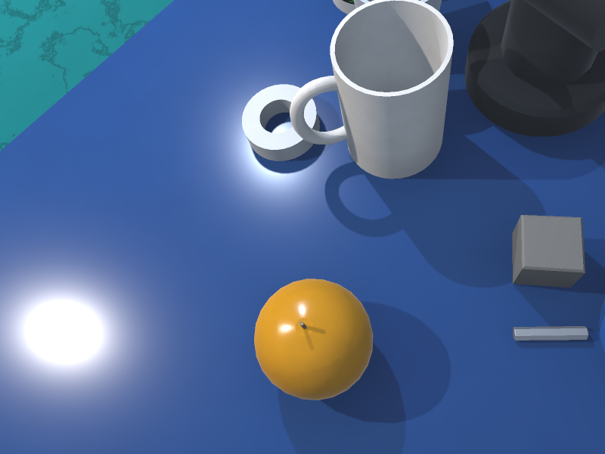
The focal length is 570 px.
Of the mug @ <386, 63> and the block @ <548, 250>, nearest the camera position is the block.
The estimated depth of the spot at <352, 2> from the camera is 49.3cm.
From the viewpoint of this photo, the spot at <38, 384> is 43.0cm away.
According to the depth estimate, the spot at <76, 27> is 75.9cm from the camera.
